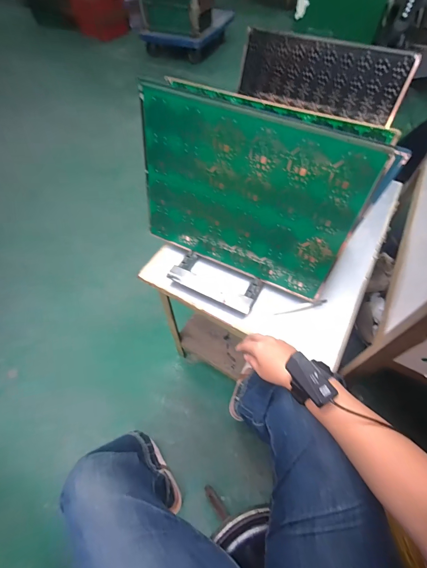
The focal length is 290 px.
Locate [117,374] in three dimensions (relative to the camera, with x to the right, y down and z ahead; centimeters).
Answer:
(-34.2, 32.4, 103.2)

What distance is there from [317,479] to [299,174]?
45.9 cm

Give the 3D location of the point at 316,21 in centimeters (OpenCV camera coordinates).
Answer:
(61.6, -156.6, 171.5)

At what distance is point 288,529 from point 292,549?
0.078 feet

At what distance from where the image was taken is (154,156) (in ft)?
1.891

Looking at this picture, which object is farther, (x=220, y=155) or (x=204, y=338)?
(x=204, y=338)

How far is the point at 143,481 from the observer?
53.1 cm

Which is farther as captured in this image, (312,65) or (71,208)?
(71,208)

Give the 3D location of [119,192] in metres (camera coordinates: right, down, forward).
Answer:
(-0.521, -0.508, 1.595)

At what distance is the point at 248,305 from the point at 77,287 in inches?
34.08

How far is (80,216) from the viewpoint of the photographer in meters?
1.450

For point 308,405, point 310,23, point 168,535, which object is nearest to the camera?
point 308,405

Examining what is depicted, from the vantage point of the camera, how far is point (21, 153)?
1.700 metres

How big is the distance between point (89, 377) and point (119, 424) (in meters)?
0.201

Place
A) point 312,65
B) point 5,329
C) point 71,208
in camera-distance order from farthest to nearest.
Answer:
point 71,208
point 5,329
point 312,65

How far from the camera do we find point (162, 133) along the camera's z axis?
534 mm

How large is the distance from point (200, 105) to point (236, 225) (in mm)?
217

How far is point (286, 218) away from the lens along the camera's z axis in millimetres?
520

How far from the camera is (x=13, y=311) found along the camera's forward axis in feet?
3.630

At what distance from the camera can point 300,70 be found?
0.710 metres

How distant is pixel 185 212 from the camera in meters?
0.626

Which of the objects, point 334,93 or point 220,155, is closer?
point 220,155

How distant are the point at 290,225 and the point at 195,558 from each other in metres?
0.564
